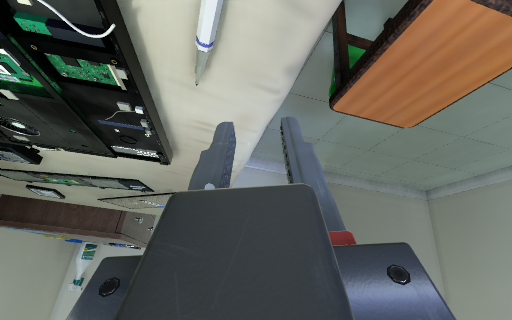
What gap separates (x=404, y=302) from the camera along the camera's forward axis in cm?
5.0

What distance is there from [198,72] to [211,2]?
63 millimetres

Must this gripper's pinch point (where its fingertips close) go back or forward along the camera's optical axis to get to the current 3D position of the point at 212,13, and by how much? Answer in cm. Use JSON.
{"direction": "back", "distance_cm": 1.9}

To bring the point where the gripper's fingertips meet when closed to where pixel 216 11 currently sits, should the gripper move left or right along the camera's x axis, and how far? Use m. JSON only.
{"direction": "left", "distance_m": 0.025}

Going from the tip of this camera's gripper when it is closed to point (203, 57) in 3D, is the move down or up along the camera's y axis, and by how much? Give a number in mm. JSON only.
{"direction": "up", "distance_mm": 56}

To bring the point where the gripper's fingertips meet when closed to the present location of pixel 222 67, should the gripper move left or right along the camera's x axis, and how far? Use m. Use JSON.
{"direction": "left", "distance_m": 0.029}

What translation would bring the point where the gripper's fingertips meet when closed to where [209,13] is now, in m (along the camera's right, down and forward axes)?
(-0.030, -0.069, -0.019)

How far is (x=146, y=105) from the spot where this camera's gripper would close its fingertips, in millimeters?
130

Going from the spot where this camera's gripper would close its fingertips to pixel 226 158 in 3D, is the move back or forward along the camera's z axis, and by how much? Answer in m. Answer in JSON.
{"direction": "back", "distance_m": 0.039}

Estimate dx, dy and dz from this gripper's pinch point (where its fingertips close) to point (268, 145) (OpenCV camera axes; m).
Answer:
(0.099, -0.096, 1.779)

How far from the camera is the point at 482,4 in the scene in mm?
420

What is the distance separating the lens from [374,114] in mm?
726

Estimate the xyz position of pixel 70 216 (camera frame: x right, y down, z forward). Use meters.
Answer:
(-0.715, 0.218, 0.939)

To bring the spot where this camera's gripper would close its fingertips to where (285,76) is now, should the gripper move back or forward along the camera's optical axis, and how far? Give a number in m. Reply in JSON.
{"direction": "forward", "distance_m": 0.039}

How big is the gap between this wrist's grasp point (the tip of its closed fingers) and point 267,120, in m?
0.111

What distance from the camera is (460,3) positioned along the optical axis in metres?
0.421

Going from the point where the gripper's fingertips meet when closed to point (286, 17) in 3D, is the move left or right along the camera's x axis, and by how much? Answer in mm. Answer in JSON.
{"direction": "right", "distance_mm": 19}

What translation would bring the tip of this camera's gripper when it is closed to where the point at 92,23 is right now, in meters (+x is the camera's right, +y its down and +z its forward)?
(-0.116, -0.076, 0.004)
